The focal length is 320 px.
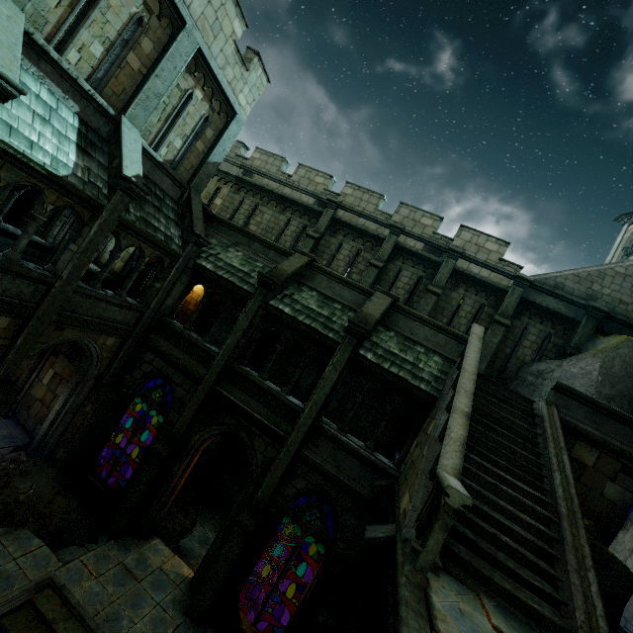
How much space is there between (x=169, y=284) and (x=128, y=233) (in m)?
2.38

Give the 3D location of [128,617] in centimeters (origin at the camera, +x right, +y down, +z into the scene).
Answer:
(-475, 759, 798)

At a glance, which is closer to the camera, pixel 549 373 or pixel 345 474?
pixel 345 474

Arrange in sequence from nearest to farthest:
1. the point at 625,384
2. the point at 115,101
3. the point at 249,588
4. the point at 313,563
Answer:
the point at 115,101
the point at 625,384
the point at 249,588
the point at 313,563

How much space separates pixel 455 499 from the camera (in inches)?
172

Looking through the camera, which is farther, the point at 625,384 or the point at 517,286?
the point at 517,286

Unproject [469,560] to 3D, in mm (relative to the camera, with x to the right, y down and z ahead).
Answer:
(2490, 3972, 5156)

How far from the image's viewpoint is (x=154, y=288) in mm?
11453

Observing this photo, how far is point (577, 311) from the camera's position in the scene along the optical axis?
1262 cm

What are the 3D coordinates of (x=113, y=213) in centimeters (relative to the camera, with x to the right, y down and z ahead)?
(-555, -282, 865)

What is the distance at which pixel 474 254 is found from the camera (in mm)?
13992

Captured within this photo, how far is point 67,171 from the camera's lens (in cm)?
749

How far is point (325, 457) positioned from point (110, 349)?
8205 millimetres

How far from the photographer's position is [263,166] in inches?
695

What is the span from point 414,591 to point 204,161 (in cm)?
1357

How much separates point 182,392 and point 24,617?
19.4 ft

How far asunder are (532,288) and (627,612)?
33.1 ft

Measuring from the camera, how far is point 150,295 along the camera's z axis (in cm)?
1143

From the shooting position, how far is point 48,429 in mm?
10688

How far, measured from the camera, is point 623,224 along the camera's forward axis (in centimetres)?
2136

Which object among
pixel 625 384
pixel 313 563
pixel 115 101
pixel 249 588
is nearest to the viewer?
pixel 115 101

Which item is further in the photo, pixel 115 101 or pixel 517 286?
pixel 517 286

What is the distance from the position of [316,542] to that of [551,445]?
14162 mm
